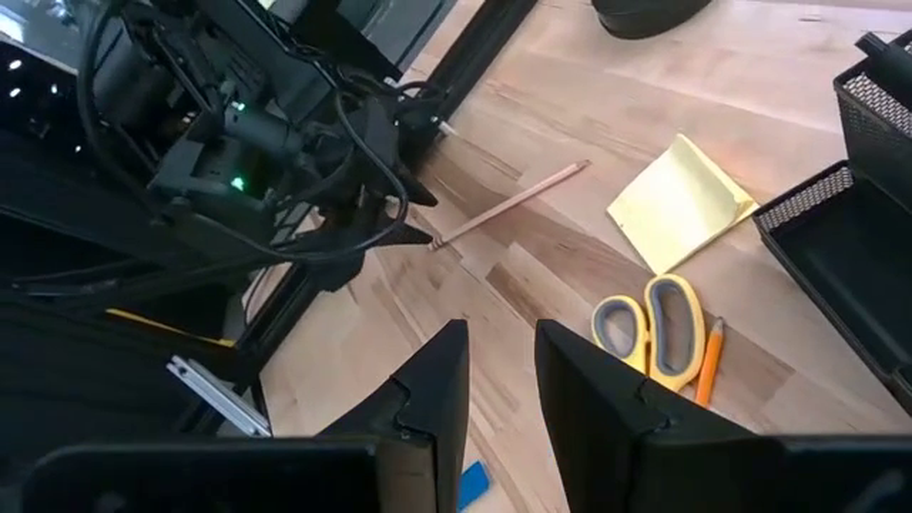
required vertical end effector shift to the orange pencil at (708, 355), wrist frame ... down by 9.4 cm
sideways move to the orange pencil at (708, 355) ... right by 13.4 cm
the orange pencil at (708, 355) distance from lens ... 27.2 cm
